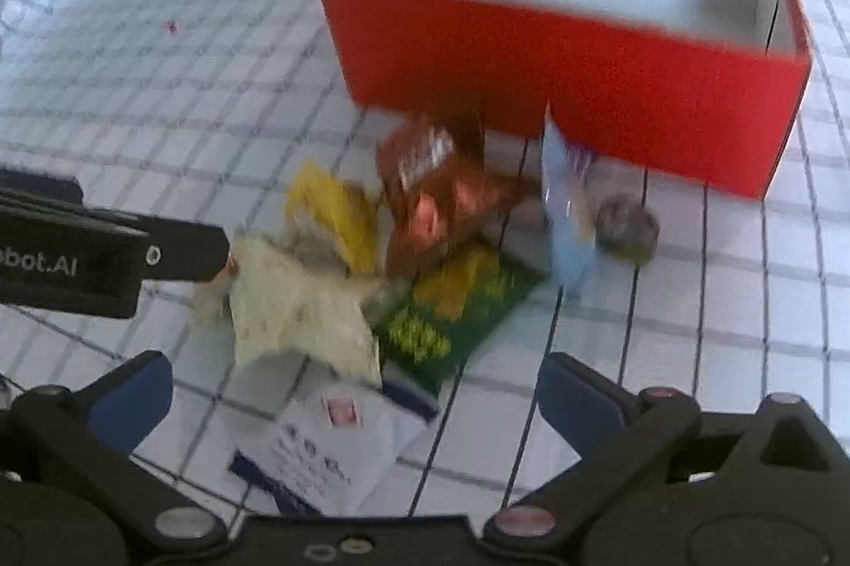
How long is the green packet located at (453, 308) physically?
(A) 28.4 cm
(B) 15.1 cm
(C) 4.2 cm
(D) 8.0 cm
D

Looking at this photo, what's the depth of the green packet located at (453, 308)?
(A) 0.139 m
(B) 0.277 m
B

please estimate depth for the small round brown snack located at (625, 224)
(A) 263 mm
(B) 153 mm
A

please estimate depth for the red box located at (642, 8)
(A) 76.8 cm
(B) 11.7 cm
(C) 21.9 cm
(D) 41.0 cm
D

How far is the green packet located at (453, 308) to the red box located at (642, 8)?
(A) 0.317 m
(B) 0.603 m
A

